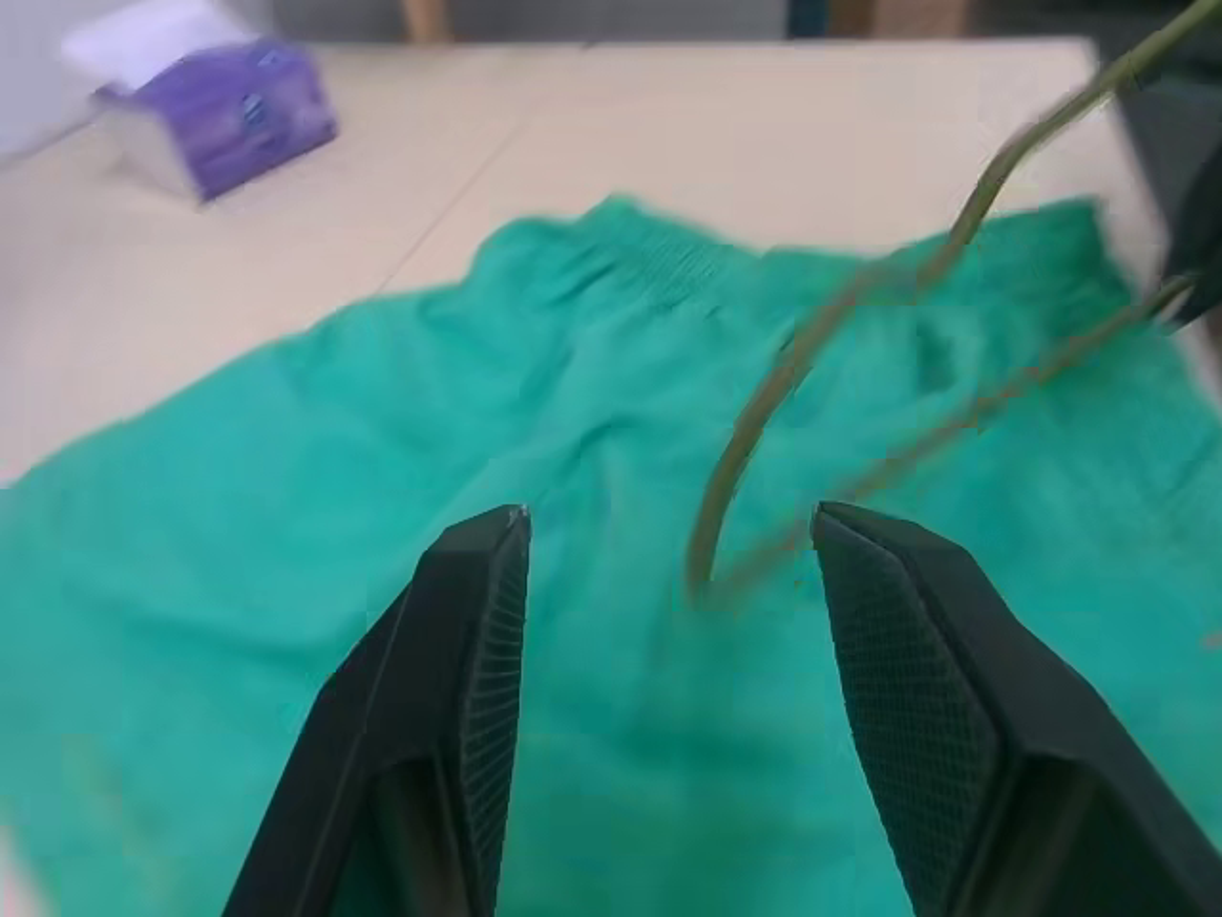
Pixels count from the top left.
Q1. What is the longest dimension of the small purple tissue box seen at (231, 113)?
1) 29cm
2) 14cm
A1. 2)

